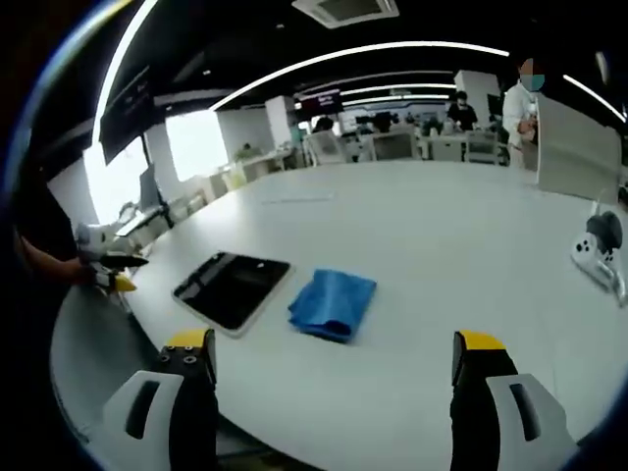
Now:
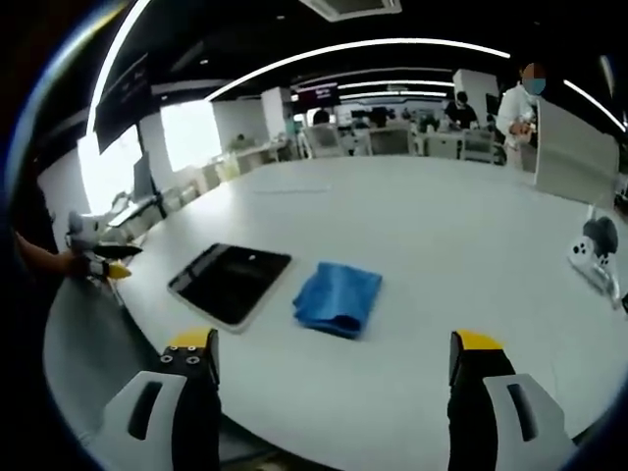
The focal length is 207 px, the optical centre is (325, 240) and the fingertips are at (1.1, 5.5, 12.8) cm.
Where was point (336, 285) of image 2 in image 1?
[329, 292]
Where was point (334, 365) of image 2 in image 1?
[325, 368]
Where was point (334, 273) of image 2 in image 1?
[328, 280]
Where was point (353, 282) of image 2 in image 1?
[346, 288]
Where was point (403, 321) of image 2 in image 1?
[396, 326]
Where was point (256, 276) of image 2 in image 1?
[260, 283]
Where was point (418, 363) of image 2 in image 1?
[409, 368]
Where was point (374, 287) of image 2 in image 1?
[367, 292]
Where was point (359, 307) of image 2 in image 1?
[350, 313]
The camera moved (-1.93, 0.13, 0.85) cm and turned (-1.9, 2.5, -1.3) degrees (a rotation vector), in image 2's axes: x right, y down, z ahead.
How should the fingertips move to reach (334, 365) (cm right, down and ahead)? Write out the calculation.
In image 1: (325, 368)
Lens distortion: too large to triangulate
Depth by eye: about 18.1 cm
Right of the camera: about 0.9 cm
Down from the camera: about 12.5 cm
Offset = (right, down, depth) - fingertips = (0.9, 12.5, 18.1) - (1.1, 5.5, 12.8) = (-0.2, 7.0, 5.3) cm
Is that point where the fingertips would close? no
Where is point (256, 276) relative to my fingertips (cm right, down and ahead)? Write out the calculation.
In image 1: (260, 283)
Lens distortion: small
Without the rotation = (260, 283) rotated by (1.9, -2.5, 1.3) degrees = (249, 275)
Disparity in x = 249 - 256 = -7 px, too small to triangulate
Depth by eye: about 31.1 cm
Right of the camera: about -10.8 cm
Down from the camera: about 5.6 cm
Offset = (right, down, depth) - fingertips = (-10.8, 5.6, 31.1) - (1.1, 5.5, 12.8) = (-11.9, 0.1, 18.3) cm
Is that point where the fingertips would close? no
